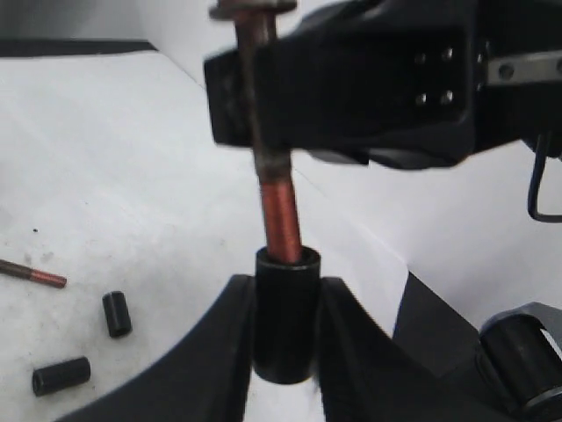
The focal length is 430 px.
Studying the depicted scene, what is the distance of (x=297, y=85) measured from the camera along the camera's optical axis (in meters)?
0.092

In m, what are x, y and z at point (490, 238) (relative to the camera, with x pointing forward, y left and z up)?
(0.690, -0.329, -0.073)

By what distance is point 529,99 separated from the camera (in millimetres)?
132

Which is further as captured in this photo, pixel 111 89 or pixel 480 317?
pixel 480 317

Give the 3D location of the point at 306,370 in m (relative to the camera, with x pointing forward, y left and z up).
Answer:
(0.111, -0.006, -0.046)

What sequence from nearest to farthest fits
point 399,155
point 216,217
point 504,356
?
point 399,155
point 504,356
point 216,217

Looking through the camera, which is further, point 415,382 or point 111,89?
point 111,89

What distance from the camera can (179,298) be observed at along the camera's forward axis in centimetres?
42.1

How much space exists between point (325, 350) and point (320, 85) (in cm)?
6.0

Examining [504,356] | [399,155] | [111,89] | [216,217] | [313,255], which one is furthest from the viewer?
[111,89]

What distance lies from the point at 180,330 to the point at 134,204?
15.6cm

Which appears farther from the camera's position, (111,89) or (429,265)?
(429,265)

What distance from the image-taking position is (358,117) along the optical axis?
0.104 m

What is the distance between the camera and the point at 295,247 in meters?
0.107

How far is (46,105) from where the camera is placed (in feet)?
1.685

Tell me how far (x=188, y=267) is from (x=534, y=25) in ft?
1.295

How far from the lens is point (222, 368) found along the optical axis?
0.239 ft

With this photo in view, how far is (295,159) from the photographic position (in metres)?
0.784

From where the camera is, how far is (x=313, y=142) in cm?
9.8

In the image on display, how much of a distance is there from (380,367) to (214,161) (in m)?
0.588

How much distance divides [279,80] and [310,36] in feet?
0.036

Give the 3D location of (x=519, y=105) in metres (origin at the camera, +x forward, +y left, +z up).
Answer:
(0.133, -0.072, 0.026)

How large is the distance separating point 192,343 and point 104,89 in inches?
23.72
